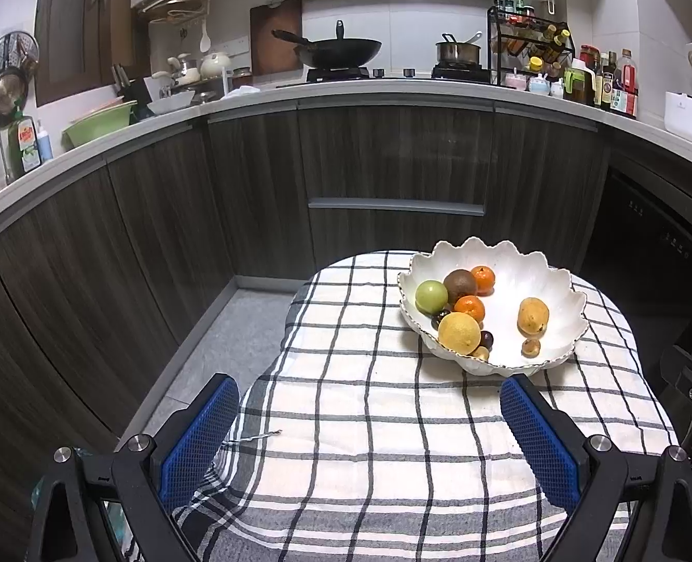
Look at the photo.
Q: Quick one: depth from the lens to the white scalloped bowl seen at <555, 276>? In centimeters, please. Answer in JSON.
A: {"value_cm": 43.7}
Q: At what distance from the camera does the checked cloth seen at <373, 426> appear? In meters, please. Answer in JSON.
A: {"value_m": 0.333}
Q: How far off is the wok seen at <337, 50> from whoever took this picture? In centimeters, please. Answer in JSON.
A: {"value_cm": 88.9}
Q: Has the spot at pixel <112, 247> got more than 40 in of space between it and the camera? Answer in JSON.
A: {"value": false}
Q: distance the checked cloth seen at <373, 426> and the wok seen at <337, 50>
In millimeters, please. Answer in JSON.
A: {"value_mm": 1107}
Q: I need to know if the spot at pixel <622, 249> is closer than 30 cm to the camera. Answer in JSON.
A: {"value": false}
